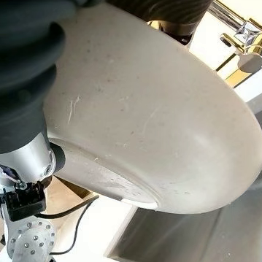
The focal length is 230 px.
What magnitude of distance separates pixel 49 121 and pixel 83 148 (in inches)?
0.79

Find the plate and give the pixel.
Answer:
[160,130]

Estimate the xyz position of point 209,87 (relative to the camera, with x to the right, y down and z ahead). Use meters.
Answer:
(0.031, -0.017, 0.101)

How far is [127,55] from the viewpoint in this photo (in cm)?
8.3

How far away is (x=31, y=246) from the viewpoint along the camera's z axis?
0.984 feet

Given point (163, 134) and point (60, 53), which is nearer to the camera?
point (60, 53)

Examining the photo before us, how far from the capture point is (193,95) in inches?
3.97

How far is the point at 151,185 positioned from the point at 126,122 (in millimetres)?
39

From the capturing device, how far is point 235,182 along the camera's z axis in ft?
0.431

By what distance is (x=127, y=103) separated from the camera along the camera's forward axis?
0.322 ft

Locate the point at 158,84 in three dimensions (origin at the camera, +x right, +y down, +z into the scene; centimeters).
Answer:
(1.0, -1.8, 9.5)

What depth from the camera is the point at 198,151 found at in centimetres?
11.4

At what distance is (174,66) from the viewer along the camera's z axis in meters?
0.087

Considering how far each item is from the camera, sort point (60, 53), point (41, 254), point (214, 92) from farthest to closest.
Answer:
1. point (41, 254)
2. point (214, 92)
3. point (60, 53)

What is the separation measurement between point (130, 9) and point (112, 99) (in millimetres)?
38

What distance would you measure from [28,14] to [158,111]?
0.212 ft

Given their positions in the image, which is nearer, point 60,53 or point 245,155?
point 60,53

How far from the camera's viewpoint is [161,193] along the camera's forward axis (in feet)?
0.426
